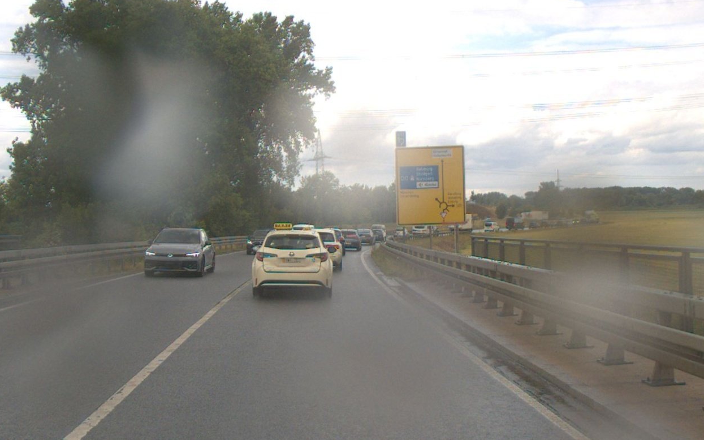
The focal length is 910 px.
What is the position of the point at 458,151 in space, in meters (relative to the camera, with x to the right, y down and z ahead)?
(6.32, -3.88, 54.66)

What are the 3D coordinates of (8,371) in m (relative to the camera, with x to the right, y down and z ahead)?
(-3.66, 1.54, 9.56)

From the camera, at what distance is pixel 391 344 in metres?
12.2

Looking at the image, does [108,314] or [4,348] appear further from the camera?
[108,314]

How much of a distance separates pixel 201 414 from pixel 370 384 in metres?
2.31

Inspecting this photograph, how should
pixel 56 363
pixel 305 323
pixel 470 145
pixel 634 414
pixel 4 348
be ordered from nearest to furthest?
pixel 634 414, pixel 56 363, pixel 4 348, pixel 305 323, pixel 470 145

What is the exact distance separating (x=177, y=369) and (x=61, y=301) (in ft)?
30.6

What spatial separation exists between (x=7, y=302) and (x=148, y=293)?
12.3 ft

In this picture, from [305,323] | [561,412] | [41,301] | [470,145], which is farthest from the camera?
[470,145]

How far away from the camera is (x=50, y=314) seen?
51.3ft

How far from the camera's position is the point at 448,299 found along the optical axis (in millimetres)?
18922

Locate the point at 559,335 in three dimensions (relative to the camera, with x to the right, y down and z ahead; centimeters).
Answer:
(278, 147, 1244)

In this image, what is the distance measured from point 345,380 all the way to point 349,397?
1.03 meters

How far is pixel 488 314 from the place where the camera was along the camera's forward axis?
15576mm

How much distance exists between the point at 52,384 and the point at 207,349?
113 inches

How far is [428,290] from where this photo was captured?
21.9 m

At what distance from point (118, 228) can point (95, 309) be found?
91.4 ft

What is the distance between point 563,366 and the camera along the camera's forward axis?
9890 millimetres

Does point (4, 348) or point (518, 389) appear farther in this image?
point (4, 348)

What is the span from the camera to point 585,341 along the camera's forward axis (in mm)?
11283

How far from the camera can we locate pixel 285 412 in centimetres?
759

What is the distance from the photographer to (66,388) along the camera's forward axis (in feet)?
28.4

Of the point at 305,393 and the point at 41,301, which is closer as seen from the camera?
the point at 305,393
